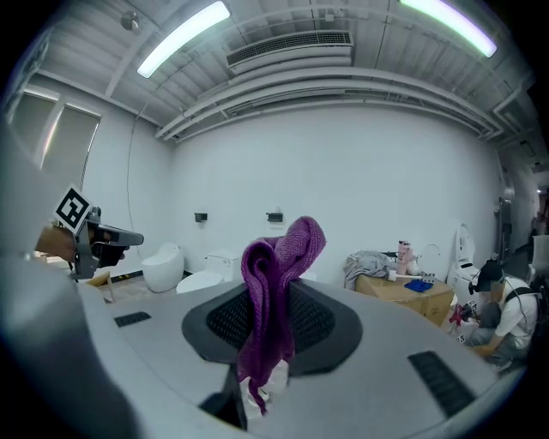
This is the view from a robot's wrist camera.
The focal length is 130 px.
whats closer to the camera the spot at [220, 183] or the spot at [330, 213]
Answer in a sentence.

The spot at [330, 213] sits closer.

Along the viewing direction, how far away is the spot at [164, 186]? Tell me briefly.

Maybe 198 cm.

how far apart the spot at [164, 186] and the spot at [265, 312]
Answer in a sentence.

The distance is about 293 cm.

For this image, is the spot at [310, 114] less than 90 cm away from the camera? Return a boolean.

False

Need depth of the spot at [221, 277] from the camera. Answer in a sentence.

The spot at [221, 277] sits about 117 cm away.

